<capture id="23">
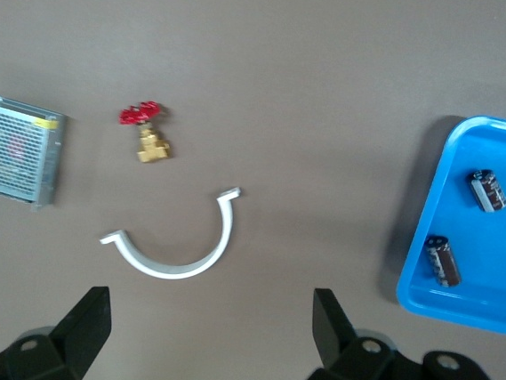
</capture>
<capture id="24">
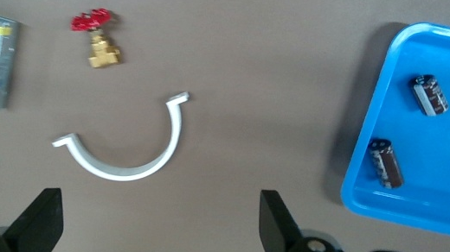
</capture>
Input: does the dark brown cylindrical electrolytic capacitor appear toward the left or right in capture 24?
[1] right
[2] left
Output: 1
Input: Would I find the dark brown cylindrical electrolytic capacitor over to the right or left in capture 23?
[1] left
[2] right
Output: 2
